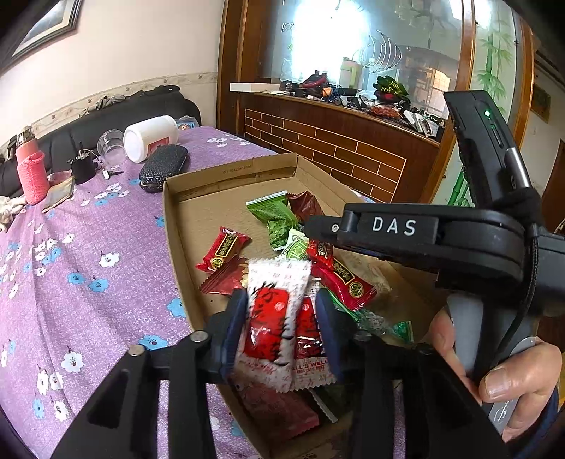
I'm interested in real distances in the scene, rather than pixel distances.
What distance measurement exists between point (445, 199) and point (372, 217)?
0.942m

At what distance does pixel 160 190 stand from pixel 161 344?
0.762 feet

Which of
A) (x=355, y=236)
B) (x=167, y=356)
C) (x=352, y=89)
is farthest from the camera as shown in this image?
(x=352, y=89)

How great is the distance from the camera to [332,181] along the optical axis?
0.278 metres

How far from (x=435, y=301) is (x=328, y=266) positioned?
126mm

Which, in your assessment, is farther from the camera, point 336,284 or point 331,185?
point 331,185

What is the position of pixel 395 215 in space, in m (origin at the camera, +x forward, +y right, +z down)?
(0.078, 0.045, -0.008)

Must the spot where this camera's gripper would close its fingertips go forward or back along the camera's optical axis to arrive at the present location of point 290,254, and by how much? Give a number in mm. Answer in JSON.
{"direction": "forward", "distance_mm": 57}

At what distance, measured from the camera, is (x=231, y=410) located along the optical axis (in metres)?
0.082

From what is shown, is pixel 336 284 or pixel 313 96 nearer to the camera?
pixel 336 284

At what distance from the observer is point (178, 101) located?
3.757 feet

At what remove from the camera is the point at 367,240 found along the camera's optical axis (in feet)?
0.289

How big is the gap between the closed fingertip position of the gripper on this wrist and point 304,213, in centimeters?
10.5

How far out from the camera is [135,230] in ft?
0.726

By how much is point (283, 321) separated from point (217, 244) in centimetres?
11.3

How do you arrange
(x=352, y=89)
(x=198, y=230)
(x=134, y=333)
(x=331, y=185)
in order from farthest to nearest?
(x=352, y=89) → (x=331, y=185) → (x=198, y=230) → (x=134, y=333)

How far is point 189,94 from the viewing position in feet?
4.321

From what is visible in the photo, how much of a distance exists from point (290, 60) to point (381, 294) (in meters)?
1.411

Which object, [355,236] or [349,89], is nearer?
[355,236]

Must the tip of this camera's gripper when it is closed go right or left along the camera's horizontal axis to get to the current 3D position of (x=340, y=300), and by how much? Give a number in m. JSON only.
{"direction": "right", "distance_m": 0.046}

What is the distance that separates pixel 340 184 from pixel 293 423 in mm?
258

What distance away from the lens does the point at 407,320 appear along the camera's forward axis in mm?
165

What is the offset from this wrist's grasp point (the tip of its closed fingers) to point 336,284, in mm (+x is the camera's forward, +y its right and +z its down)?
(37, 45, 3)

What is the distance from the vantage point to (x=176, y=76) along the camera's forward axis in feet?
3.812

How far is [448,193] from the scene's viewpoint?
71.1 centimetres

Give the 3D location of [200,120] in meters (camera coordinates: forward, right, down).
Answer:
(1.363, -0.601, -0.862)

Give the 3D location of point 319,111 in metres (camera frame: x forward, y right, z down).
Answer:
(0.812, 0.164, -0.542)
